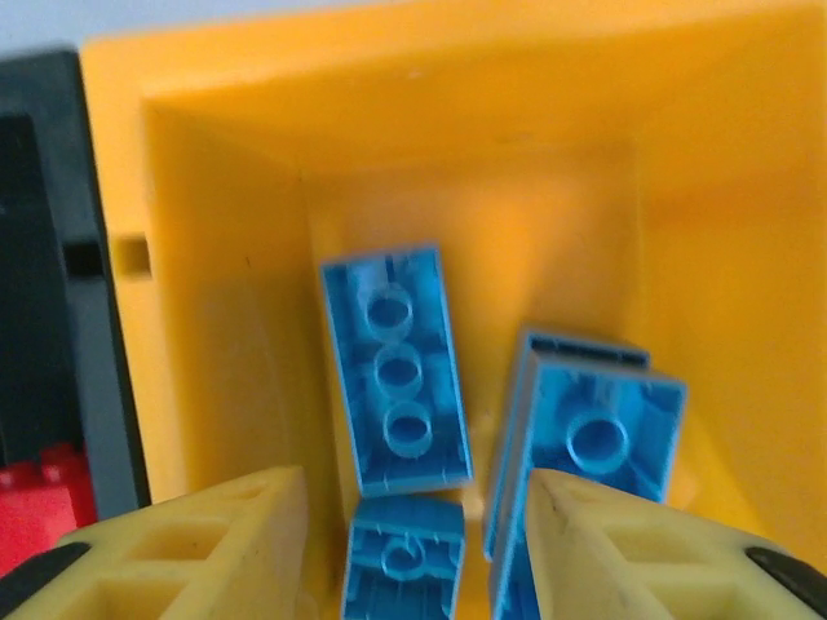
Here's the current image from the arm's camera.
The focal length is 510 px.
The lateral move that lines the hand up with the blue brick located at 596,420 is 4 centimeters right.
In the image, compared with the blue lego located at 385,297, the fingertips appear lower.
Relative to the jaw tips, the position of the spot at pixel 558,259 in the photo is higher.
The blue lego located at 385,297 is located 5 centimeters from the end effector's fingertips.
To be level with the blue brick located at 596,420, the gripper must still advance 2 centimeters.
